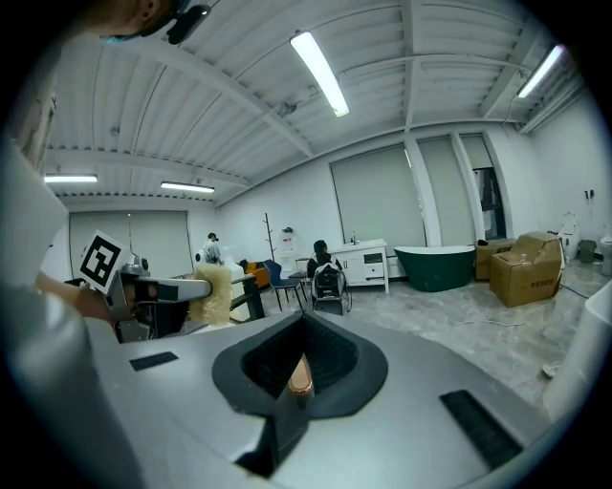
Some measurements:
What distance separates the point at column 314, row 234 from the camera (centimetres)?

About 312.1 centimetres from the camera.

